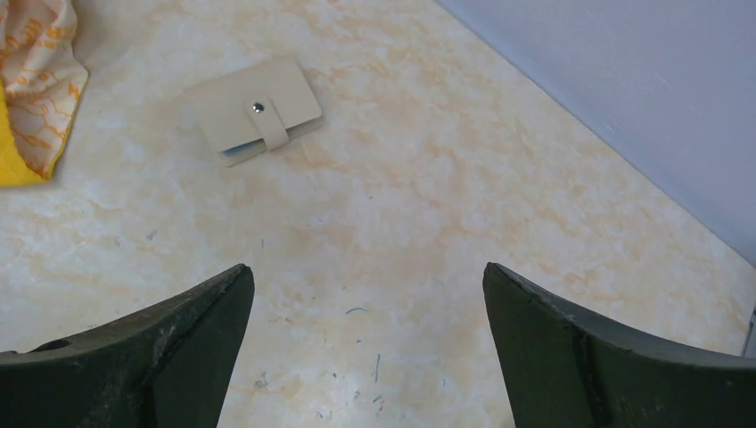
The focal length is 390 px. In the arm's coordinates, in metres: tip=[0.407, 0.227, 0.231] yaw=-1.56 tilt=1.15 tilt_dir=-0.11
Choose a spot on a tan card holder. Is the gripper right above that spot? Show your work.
Tan card holder: pixel (256, 107)
Where the gripper would land: (310, 299)
Gap right in the picture ≈ -0.059 m
Gap up in the picture ≈ 0.167 m
Picture right, in the arm's axes = (cos(yaw), sin(yaw)) = (cos(-1.56), sin(-1.56)) = (0.011, -1.000)
Picture up, in the arm's axes = (-sin(yaw), cos(yaw)) = (1.000, 0.011)
Move = gap right · picture right + gap up · picture up = -0.059 · (0.011, -1.000) + 0.167 · (1.000, 0.011) = (0.166, 0.061) m
Target = tip + move = (0.407, 0.227) + (0.166, 0.061) = (0.573, 0.288) m
Distance to move = √(0.166² + 0.061²) = 0.177 m
Lined up (within 0.02 m)? 0.177 ≥ 0.02, so no
